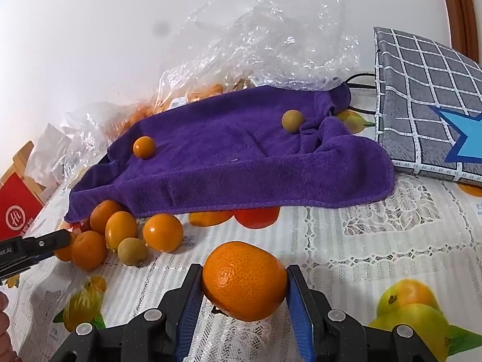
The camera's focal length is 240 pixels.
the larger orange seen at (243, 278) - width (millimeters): 41
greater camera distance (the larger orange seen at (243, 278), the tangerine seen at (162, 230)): tangerine
